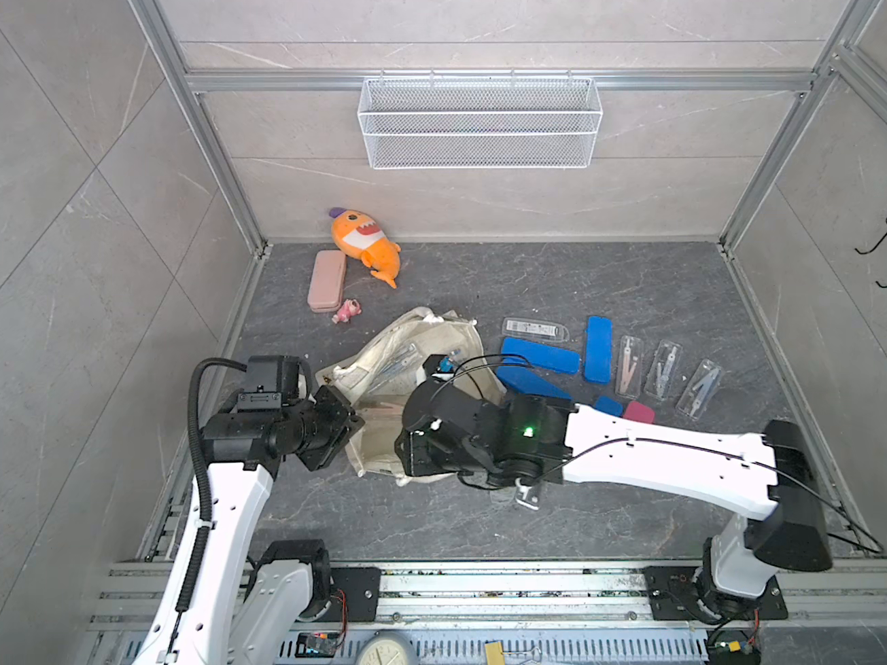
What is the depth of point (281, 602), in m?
0.570
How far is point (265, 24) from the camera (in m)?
0.869
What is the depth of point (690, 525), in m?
0.821
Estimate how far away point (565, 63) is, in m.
0.927
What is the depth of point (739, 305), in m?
1.132
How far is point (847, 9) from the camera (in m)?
0.851
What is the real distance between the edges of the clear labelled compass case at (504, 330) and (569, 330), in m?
0.139
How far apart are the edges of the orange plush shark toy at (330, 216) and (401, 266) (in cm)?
21.3
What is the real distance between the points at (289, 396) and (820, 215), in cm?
101.2
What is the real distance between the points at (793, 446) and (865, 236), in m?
0.629
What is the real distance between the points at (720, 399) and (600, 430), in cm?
61.8
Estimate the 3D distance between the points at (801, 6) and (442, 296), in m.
0.857
